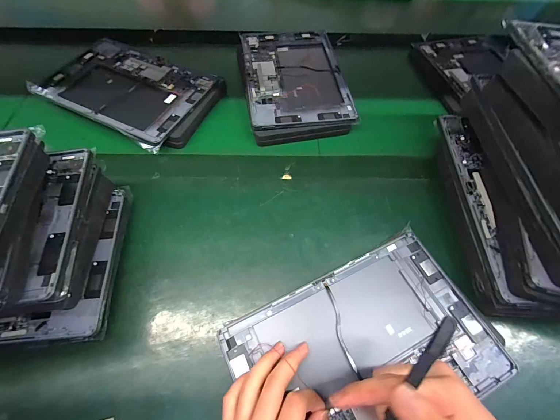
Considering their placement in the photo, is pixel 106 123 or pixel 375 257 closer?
pixel 375 257

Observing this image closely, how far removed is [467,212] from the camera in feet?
1.080

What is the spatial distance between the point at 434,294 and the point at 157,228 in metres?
0.352

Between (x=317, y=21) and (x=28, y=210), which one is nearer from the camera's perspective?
(x=28, y=210)

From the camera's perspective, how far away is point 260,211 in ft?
1.210

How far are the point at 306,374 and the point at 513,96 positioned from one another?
36.6 cm

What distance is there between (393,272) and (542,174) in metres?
0.176

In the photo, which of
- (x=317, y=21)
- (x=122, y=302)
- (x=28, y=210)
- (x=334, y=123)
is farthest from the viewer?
(x=317, y=21)

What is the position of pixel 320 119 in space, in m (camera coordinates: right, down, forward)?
(0.064, -0.143, 0.430)

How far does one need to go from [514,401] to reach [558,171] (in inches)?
9.15

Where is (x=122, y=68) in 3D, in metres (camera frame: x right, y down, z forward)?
(-0.282, -0.254, 0.486)

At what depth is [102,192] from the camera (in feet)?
1.086

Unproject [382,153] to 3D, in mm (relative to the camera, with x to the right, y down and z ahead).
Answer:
(167, -92, 442)

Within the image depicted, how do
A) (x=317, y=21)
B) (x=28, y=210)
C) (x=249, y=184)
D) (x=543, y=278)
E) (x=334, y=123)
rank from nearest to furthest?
1. (x=28, y=210)
2. (x=543, y=278)
3. (x=249, y=184)
4. (x=334, y=123)
5. (x=317, y=21)

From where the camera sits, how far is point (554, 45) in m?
0.295

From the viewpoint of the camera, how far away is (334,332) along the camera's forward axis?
29.1 cm

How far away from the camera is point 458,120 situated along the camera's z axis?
0.394m

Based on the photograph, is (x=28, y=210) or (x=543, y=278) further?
(x=543, y=278)

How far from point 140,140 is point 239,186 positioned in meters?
0.163

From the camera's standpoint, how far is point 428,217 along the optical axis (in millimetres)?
379

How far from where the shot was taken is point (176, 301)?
314 mm

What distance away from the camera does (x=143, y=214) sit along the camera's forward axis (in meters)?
0.364

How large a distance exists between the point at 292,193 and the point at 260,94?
18.9 centimetres
